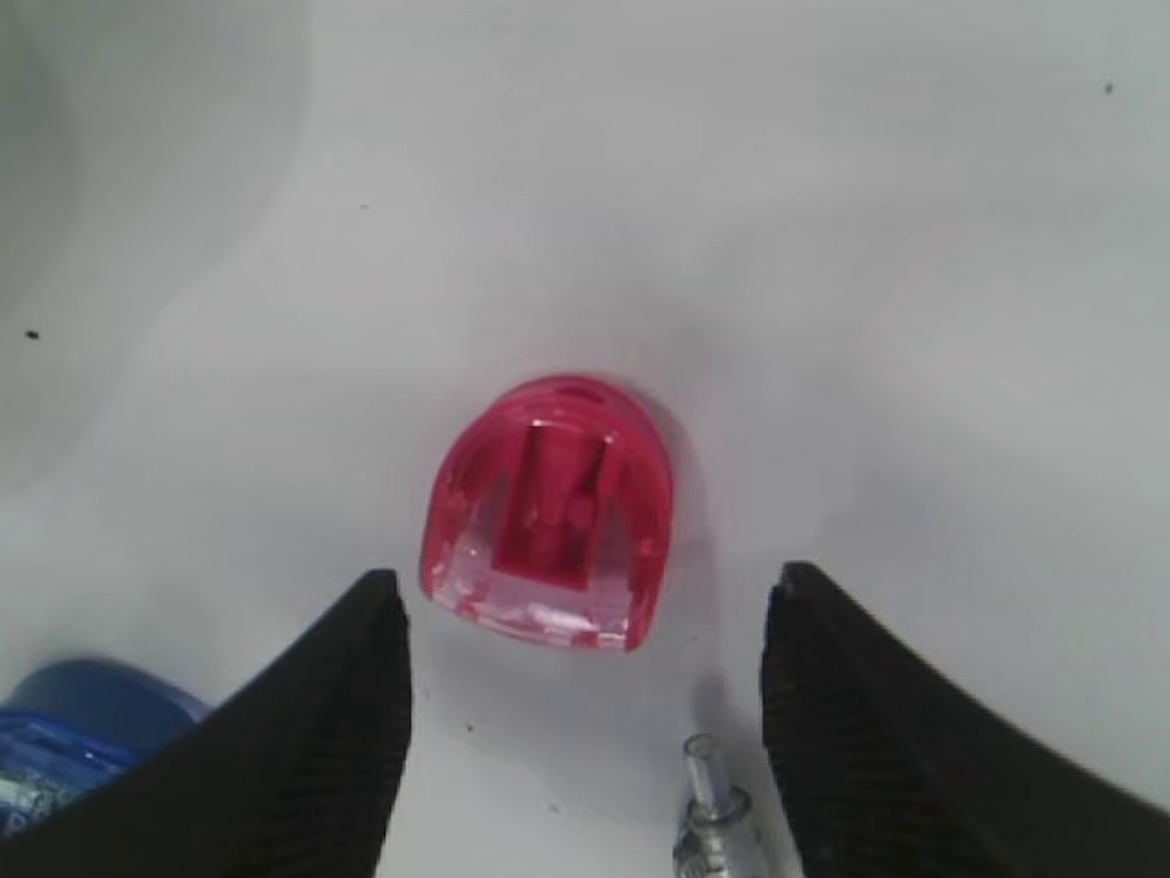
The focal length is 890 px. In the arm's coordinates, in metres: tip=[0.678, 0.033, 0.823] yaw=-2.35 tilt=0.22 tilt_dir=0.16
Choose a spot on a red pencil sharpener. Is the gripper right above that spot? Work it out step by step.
Red pencil sharpener: at (545, 540)
Spot straight below the gripper: (593, 548)
Offset right in the picture ≈ -0.006 m
Offset up in the picture ≈ 0.001 m
Picture right, in the arm's axes = (cos(yaw), sin(yaw)) = (cos(-2.35), sin(-2.35)) = (-0.703, -0.711)
Picture up, in the arm's axes = (-sin(yaw), cos(yaw)) = (0.711, -0.703)
Move = offset right × picture right + offset up × picture up = -0.006 × (-0.703, -0.711) + 0.001 × (0.711, -0.703) = (0.005, 0.004) m
New position = tip + move = (0.678, 0.033) + (0.005, 0.004) = (0.683, 0.037) m
Distance to move = √(0.005² + 0.004²) = 0.006 m
Lined up (within 0.02 m)? 0.006 < 0.02, so yes
